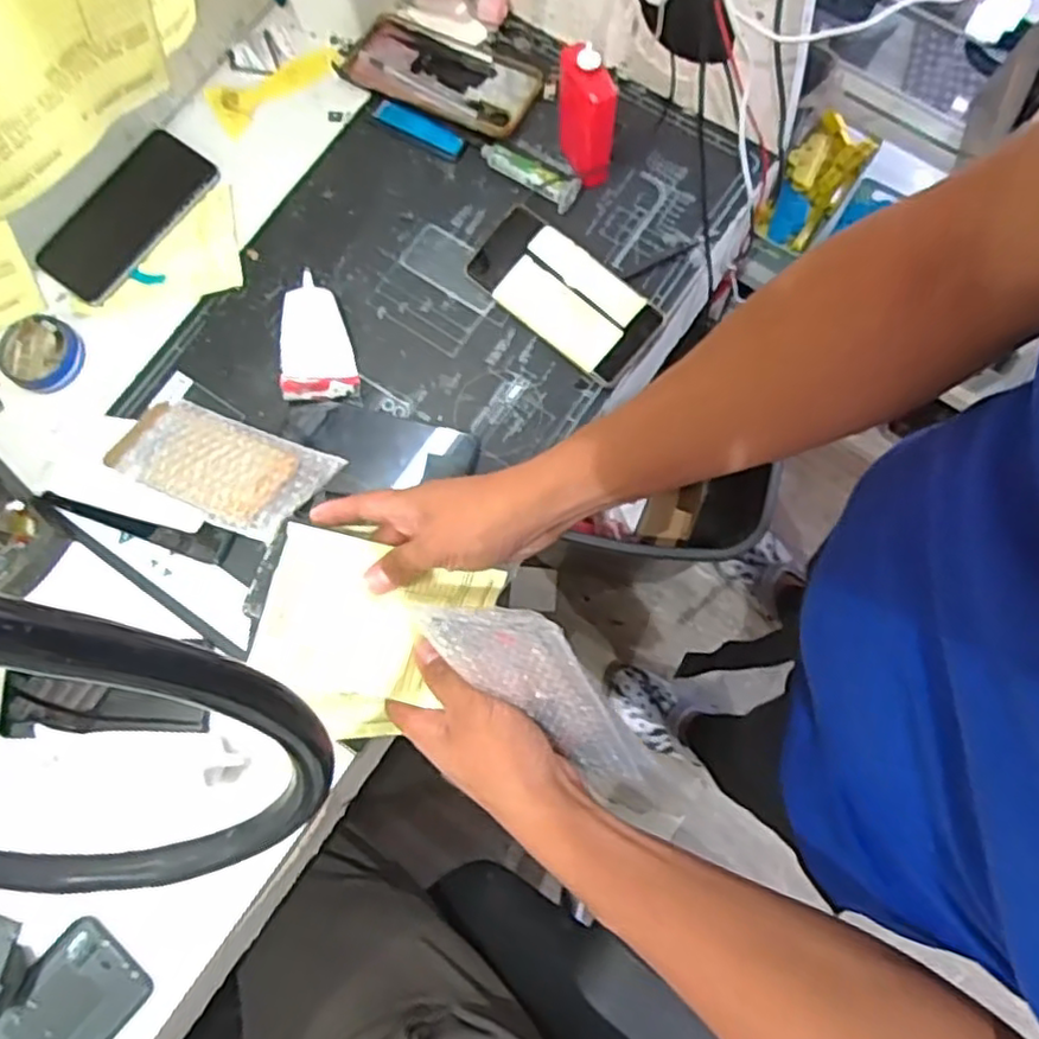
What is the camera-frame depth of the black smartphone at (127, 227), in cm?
64.6
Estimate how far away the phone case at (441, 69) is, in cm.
66.1
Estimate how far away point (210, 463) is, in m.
0.569
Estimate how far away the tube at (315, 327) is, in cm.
61.2
